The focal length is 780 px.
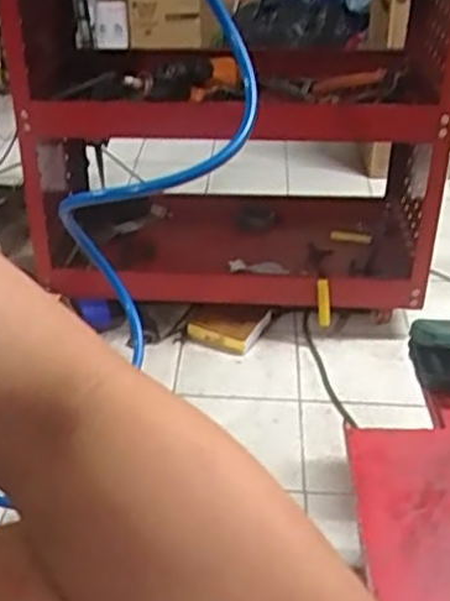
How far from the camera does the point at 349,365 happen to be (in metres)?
1.246

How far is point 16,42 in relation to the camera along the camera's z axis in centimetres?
108.9

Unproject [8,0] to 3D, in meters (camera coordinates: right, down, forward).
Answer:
(-0.291, -0.401, 1.043)

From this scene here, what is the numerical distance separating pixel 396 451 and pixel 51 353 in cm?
65.6

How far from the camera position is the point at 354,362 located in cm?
125.0

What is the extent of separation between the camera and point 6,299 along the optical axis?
26.4 cm

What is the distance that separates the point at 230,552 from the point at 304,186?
5.717 ft

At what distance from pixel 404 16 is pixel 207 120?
561 mm

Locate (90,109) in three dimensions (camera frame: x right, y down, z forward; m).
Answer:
(-0.206, -0.292, 1.193)

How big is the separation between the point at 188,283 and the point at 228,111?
34.2 centimetres

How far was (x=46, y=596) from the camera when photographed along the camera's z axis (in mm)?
285

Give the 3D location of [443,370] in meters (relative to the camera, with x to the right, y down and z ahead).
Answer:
(0.258, 0.084, 0.937)

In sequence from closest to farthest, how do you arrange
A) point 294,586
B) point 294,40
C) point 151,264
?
1. point 294,586
2. point 151,264
3. point 294,40

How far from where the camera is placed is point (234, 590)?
9.76 inches

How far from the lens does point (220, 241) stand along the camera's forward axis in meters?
1.546

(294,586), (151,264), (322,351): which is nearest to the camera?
(294,586)

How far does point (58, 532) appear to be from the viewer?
27.5 cm

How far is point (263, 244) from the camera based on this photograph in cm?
151.8

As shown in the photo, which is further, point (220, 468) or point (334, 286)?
point (334, 286)

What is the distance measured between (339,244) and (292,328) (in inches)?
7.48

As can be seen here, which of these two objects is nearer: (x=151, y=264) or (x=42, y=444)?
(x=42, y=444)

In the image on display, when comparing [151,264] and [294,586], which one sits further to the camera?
[151,264]

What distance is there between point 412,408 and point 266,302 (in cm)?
30.0
